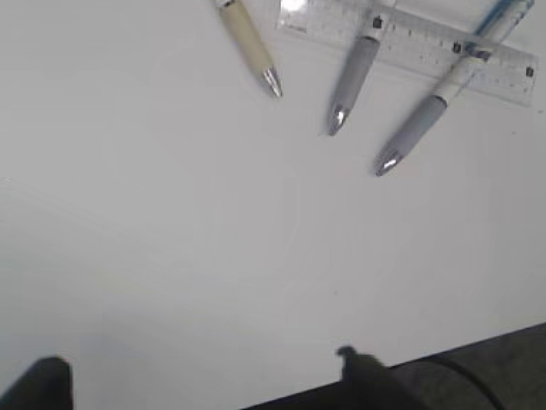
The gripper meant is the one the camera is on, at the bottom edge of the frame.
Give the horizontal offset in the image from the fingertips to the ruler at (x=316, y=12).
right by 6.1 cm
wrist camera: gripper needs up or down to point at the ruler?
up
